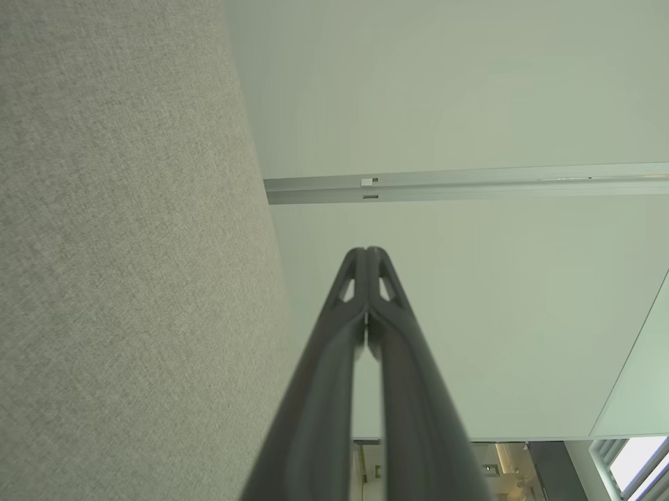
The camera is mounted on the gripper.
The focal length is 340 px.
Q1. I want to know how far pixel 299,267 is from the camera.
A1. approximately 900 millimetres

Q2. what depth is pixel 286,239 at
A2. approximately 858 millimetres

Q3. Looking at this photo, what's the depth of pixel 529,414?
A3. approximately 1078 millimetres

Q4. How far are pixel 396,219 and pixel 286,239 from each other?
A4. approximately 275 millimetres

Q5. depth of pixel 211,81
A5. approximately 288 millimetres

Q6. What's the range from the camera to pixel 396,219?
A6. approximately 786 millimetres

